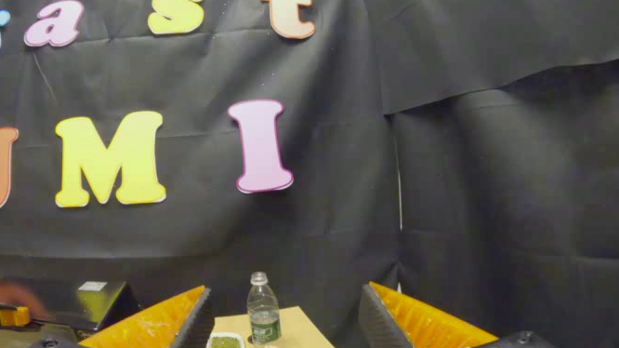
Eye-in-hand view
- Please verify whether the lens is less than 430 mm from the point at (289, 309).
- no
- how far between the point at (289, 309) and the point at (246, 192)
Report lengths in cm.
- 42.2 cm
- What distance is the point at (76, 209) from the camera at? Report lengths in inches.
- 26.5 in
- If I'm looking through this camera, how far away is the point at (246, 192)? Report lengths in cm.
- 87.2 cm
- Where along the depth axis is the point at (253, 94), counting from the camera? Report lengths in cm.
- 91.3 cm
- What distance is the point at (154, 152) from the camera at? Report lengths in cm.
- 79.7 cm
